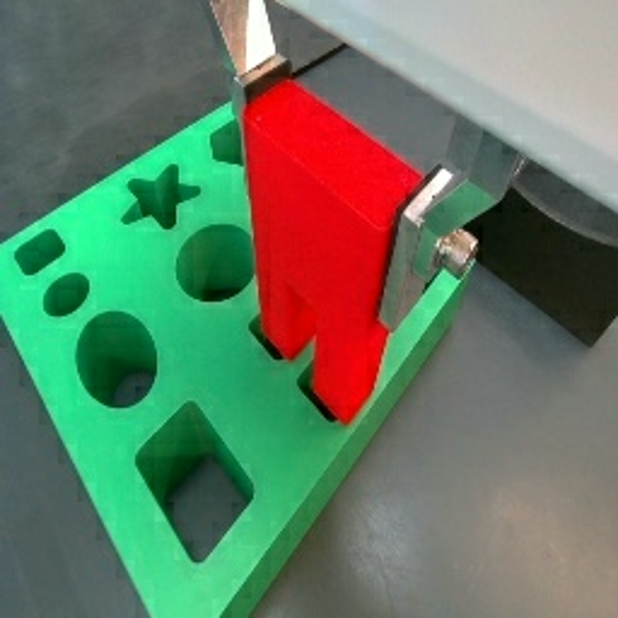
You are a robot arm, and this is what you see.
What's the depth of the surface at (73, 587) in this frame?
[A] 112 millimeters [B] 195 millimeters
[B]

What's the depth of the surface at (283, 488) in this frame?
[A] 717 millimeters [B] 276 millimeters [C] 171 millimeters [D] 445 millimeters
[C]

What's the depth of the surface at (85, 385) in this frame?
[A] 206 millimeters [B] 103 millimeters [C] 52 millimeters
[A]

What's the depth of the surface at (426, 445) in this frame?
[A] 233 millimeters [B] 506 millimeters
[A]

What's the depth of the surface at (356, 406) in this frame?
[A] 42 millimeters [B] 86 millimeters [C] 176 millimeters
[C]

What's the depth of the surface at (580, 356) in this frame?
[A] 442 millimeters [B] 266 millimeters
[B]

